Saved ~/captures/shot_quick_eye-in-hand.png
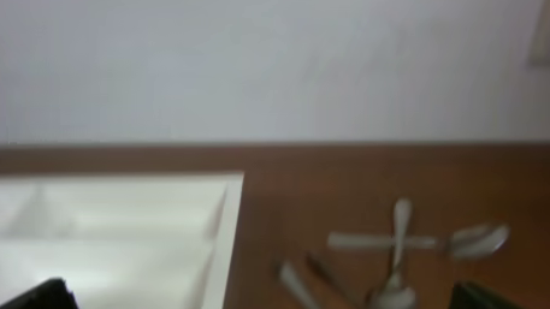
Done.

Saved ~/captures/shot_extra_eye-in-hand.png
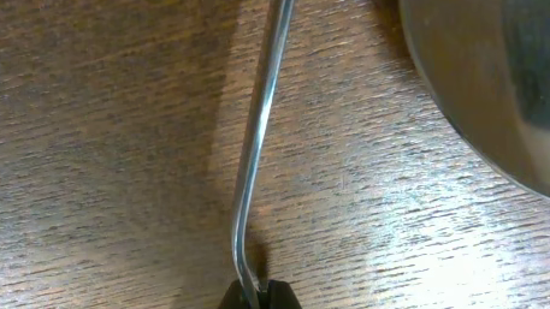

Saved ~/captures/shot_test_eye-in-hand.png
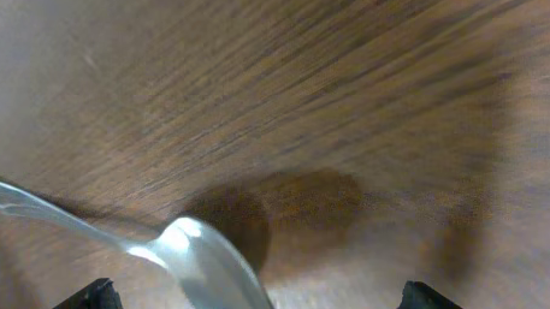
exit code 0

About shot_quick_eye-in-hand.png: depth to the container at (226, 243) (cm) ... 39.0
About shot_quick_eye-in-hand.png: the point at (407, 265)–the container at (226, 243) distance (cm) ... 19.5
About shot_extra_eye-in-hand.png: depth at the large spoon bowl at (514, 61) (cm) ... 8.1
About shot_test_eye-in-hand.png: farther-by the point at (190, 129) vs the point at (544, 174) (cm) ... 4.2
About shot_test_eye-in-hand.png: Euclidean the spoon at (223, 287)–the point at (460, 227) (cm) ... 7.9
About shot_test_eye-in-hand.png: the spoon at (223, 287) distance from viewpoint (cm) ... 13.3
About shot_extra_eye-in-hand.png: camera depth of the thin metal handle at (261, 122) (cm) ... 8.5
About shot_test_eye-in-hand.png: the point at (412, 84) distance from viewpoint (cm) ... 8.8
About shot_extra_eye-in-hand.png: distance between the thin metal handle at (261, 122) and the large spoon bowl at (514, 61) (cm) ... 5.3
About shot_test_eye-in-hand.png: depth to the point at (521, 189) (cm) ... 8.4
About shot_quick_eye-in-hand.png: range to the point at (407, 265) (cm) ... 42.3
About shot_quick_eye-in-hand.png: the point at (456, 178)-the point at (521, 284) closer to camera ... point at (521, 284)
